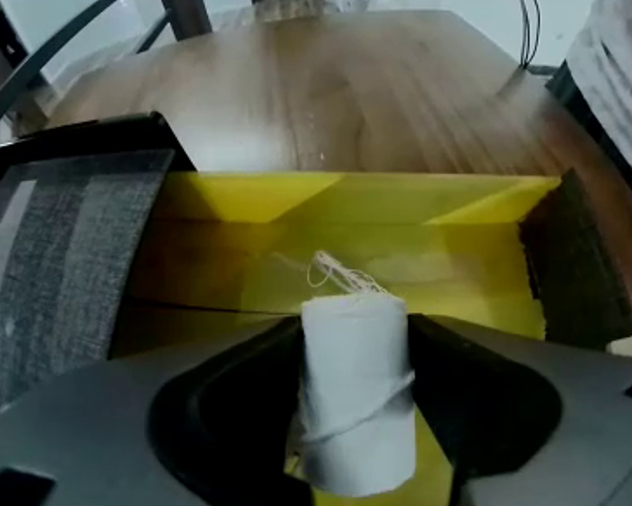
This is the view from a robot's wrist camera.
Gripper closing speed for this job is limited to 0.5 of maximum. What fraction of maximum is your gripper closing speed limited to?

My gripper closing speed is limited to 0.5 of maximum.

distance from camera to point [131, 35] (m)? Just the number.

2.301

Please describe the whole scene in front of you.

I see a wooden table with an open box on it that has a yellow interior and dark flaps at the sides. My gripper has a white cylindrical roll between its black fingers, over the box. Dark bars are visible at the top left, and part of a person or some clothing shows at the top right.

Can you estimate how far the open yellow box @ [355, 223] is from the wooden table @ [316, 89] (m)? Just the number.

0.136

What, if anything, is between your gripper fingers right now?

A white roll with loose strands.

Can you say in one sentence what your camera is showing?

A white roll with loose strands at its top is between my black gripper fingers, above a yellow-lined open box on a wooden table.

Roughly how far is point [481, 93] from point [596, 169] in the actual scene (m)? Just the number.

0.123

